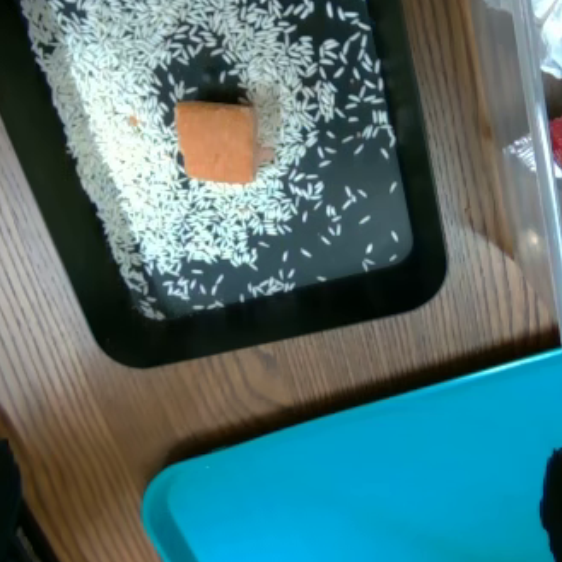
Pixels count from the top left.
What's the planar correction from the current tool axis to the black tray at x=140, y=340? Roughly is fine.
Left 8 centimetres, down 10 centimetres
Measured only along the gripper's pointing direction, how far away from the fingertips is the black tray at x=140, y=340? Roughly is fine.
Approx. 20 centimetres
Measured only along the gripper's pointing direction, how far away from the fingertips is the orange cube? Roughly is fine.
Approx. 20 centimetres
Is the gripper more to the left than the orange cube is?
No
